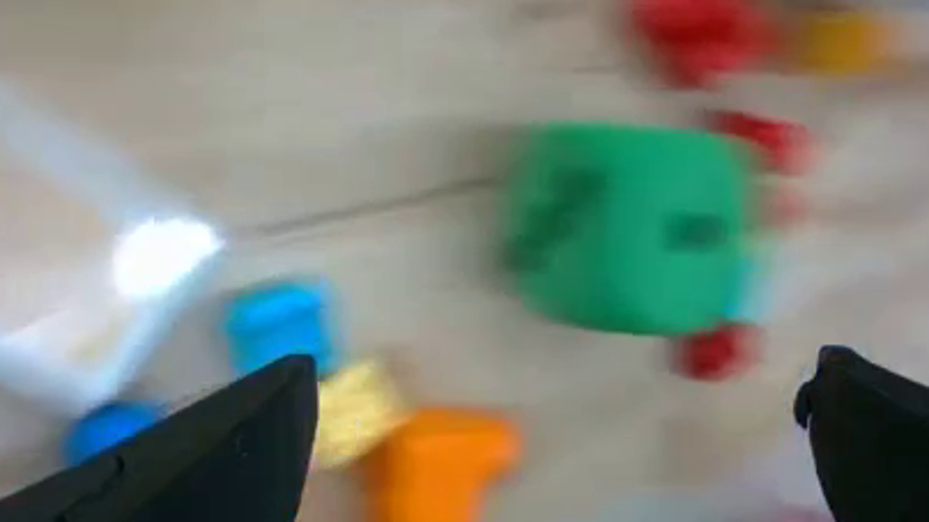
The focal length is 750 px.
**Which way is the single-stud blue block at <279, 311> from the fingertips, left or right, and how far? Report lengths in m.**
left: 0.09

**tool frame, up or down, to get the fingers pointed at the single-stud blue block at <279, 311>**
down

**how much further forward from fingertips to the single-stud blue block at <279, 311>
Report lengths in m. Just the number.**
0.14

